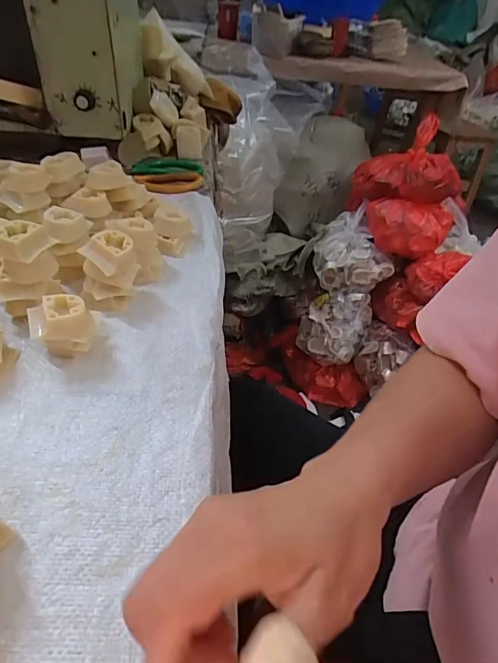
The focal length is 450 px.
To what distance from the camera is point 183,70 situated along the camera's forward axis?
0.785 metres

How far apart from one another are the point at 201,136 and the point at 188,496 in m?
0.592

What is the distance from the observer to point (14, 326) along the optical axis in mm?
390

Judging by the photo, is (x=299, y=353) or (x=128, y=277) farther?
(x=299, y=353)

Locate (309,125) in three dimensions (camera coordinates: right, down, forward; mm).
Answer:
(200, -686, 1485)

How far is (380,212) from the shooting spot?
4.005ft

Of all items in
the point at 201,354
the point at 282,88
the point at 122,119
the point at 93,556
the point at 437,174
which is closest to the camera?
the point at 93,556

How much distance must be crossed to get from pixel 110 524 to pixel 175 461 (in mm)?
55

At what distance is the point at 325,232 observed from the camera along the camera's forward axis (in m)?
1.314

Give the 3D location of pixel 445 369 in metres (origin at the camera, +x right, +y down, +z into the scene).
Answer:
(0.132, 0.025, 0.300)

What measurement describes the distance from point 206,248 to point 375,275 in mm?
814

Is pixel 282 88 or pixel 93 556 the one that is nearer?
pixel 93 556

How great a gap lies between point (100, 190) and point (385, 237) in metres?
0.882

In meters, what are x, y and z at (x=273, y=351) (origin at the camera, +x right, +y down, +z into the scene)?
(0.075, 0.059, 1.352)

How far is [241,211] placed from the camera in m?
1.163

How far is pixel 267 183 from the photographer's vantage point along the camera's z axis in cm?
123.6

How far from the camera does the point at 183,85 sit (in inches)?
31.88

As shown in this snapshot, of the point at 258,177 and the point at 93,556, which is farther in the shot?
the point at 258,177

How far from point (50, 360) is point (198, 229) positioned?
237mm

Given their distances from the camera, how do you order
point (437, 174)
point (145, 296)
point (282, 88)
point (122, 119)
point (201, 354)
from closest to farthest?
point (201, 354), point (145, 296), point (122, 119), point (437, 174), point (282, 88)

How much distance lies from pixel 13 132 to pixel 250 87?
828 millimetres

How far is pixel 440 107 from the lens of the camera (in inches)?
66.08

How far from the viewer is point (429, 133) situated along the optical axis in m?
1.242
